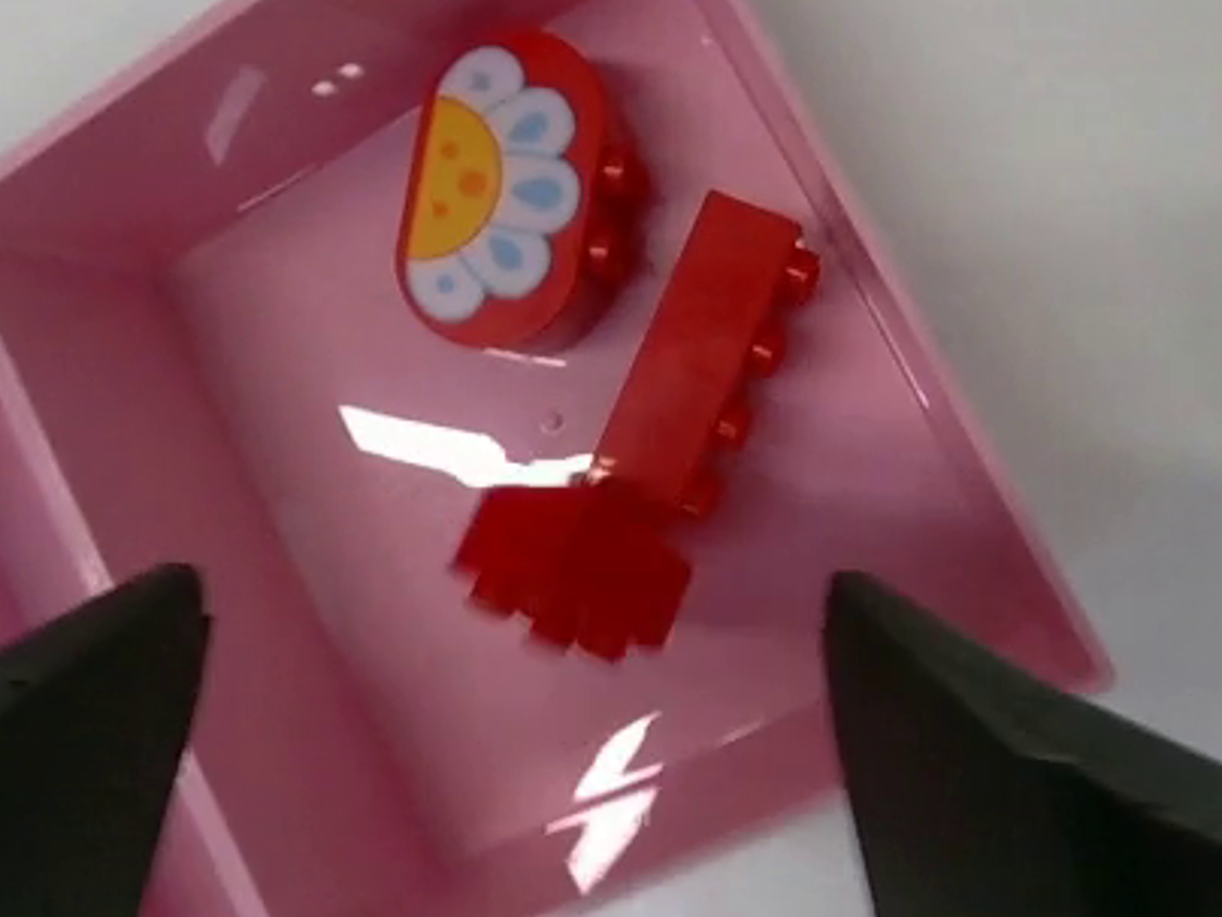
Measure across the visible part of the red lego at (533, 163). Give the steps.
Physical size ~ 5.9 cm
Endpoints: (499, 346), (557, 40)
Size in the image = sqrt((557 - 499)**2 + (346 - 40)**2) = 311 px
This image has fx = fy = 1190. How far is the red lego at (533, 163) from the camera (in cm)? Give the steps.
Distance = focal length * physical size / size in the image = 1190 * 5.9 / 311 = 22.6 cm
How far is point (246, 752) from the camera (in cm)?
22.9
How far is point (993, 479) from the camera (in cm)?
18.0
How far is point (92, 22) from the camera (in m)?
0.29
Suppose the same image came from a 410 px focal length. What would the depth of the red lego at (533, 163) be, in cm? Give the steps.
Distance = focal length * physical size / size in the image = 410 * 5.9 / 311 = 7.8 cm
